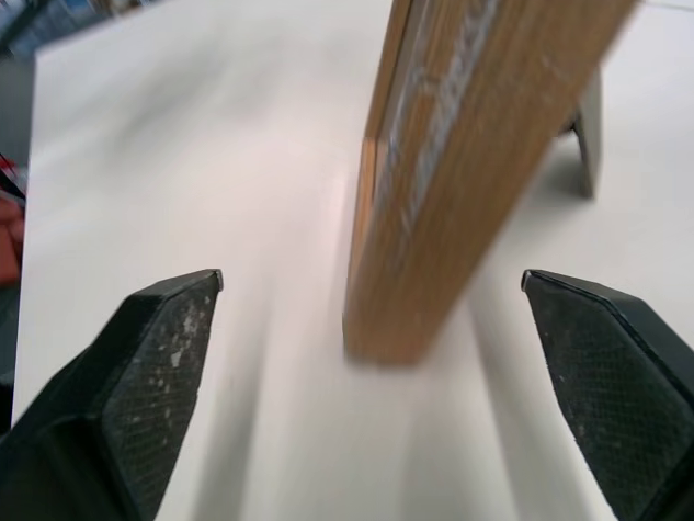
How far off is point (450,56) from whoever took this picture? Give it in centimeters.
Point (450,56) lies at roughly 7.2 cm from the camera.
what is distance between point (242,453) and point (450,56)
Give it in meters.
The direct distance between point (242,453) and point (450,56) works out to 0.126 m.
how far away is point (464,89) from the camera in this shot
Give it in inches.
The range from the camera to point (464,89) is 2.9 in.
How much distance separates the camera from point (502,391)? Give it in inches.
The z-distance from the camera to point (502,391) is 5.3 in.
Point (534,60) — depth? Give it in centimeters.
Along the camera's viewing axis, point (534,60) is 7.0 cm out.
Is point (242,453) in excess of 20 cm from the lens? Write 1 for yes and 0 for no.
0
